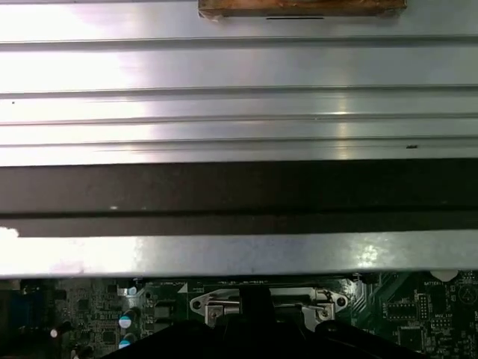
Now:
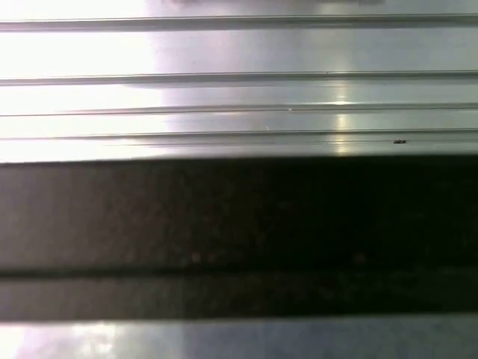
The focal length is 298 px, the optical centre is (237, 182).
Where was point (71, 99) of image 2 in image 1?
[116, 108]
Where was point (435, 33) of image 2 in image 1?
[436, 51]
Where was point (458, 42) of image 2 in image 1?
[457, 59]
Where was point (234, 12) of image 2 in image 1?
[261, 33]
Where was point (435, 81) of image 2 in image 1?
[437, 94]
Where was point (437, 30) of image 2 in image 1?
[438, 49]
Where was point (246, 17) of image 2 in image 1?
[271, 37]
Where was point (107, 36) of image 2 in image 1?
[148, 53]
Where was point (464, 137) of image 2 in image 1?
[463, 143]
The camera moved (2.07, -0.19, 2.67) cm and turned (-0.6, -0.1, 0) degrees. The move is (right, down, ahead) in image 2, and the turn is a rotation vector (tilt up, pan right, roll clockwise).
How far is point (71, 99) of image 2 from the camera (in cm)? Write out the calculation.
In image 1: (116, 108)
Lens distortion: small
With the camera's turn undone = (116, 108) rotated by (0.6, 0.1, 0) degrees = (116, 105)
Parallax in x = 116 − 71 = 45 px
Pixels from centre = 116 − 237 = -121 px
Depth = (focal length × move right − pixels from centre × move ahead) ÷ parallax = (298 × 2.07 − (-121) × 2.67) ÷ 45 = (616.86 − (-323.07)) ÷ 45 = 939.93 ÷ 45 = 20.9 cm
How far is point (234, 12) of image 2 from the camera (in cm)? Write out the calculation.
In image 1: (261, 33)
Lens distortion: small
With the camera's turn undone = (261, 33) rotated by (0.6, 0.1, 0) degrees = (262, 29)
Parallax in x = 262 − 234 = 28 px
Pixels from centre = 262 − 237 = 25 px
Depth = (focal length × move right − pixels from centre × move ahead) ÷ parallax = (298 × 2.07 − 25 × 2.67) ÷ 28 = (616.86 − 66.75) ÷ 28 = 550.11 ÷ 28 = 19.6 cm
